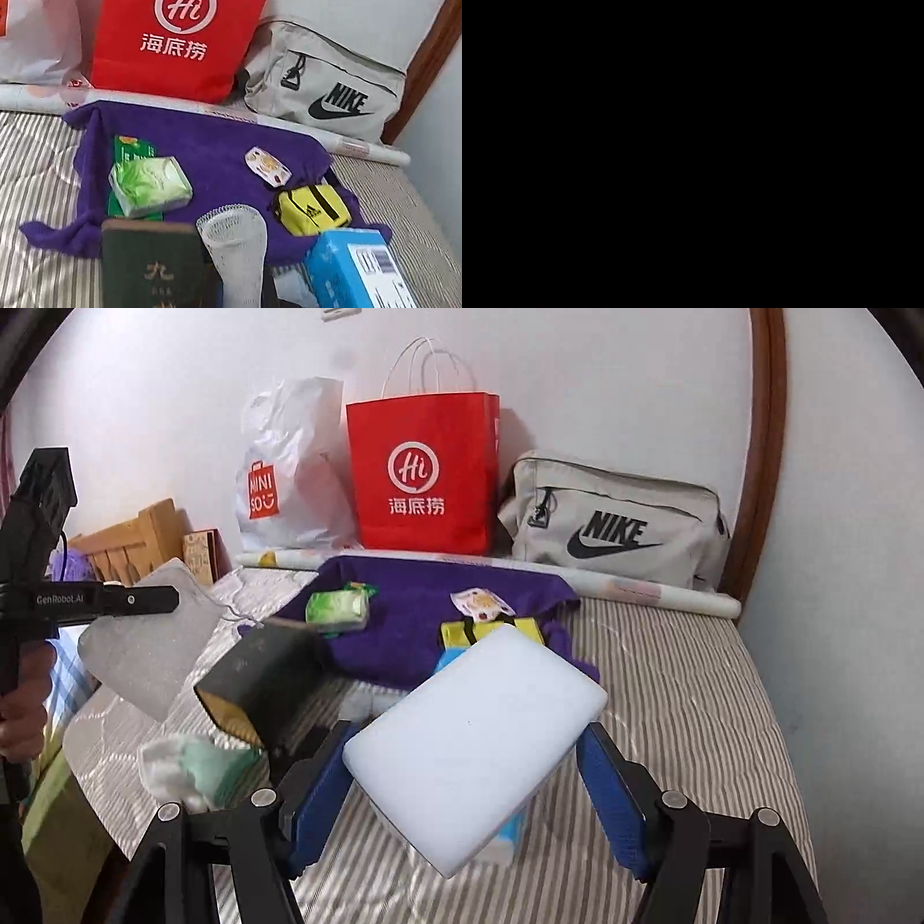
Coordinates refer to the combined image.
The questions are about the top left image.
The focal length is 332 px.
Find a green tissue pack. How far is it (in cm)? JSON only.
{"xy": [150, 188], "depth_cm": 32.0}
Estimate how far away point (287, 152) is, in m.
0.492
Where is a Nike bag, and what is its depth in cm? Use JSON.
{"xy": [323, 85], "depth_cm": 53.0}
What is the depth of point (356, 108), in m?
0.567
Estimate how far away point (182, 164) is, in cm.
40.6
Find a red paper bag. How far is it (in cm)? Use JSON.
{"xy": [183, 11], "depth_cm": 40.8}
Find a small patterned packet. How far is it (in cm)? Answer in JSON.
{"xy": [268, 165], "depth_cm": 44.9}
